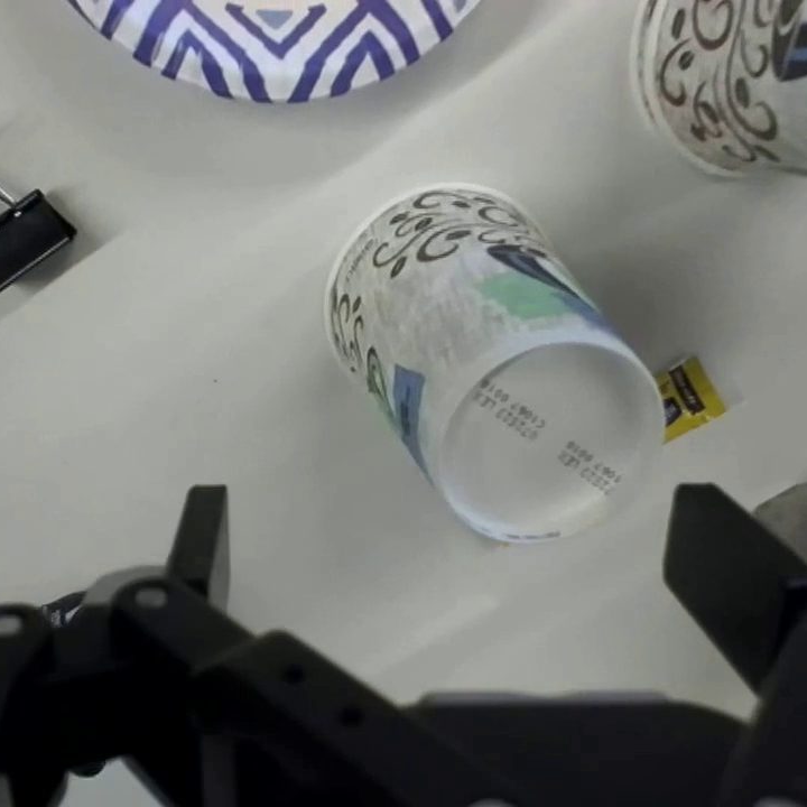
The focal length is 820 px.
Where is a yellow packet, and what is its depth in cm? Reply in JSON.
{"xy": [694, 405], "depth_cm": 33.5}
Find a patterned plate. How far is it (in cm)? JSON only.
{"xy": [271, 52], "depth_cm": 23.9}
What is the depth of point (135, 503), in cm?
33.6
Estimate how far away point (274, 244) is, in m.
0.294
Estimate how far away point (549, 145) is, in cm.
28.8
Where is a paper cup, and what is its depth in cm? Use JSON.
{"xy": [500, 373], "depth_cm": 20.8}
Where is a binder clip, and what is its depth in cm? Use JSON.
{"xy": [27, 233], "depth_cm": 27.3}
